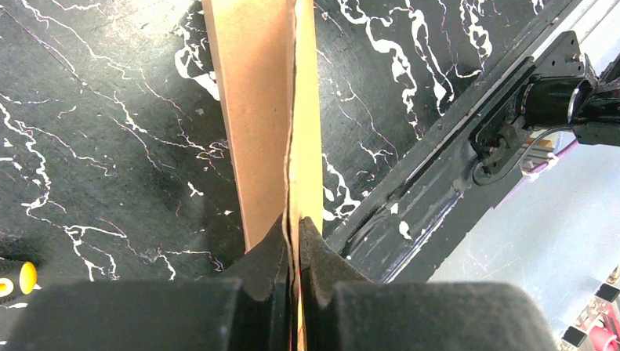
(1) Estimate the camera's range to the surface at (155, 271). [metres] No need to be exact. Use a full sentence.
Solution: From where the picture was taken, the surface at (155, 271) is about 0.27m away.
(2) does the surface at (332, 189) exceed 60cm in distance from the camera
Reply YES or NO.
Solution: NO
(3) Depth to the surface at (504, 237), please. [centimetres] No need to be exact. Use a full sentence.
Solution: The surface at (504, 237) sits 48cm from the camera.
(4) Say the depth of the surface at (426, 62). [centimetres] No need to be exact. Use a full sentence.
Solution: In this image, the depth of the surface at (426, 62) is roughly 35cm.
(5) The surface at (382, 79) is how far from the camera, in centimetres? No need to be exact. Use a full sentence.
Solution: The surface at (382, 79) sits 33cm from the camera.
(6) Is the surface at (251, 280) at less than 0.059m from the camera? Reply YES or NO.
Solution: NO
